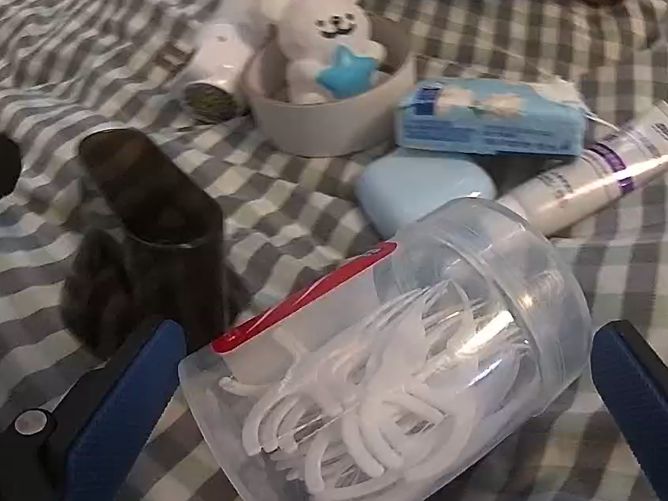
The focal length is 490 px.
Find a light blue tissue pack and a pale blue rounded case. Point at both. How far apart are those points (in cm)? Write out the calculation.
Light blue tissue pack: at (489, 116), depth ~ 18.2 cm
Pale blue rounded case: at (423, 187), depth ~ 18.6 cm
Offset in the image plane ~ 3.7 cm
Depth offset = 18.6 - 18.2 = 0.4 cm
Distance = sqrt(offset in the image plane**2 + depth offset**2) = sqrt(3.7**2 + 0.4**2) = 3.7 cm
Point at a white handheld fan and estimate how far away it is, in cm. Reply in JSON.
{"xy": [227, 44], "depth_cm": 22.8}
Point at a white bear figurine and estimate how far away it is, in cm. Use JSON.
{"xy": [334, 31], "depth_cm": 21.8}
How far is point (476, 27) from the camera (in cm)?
27.3
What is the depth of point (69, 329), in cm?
12.9
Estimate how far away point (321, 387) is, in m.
0.09
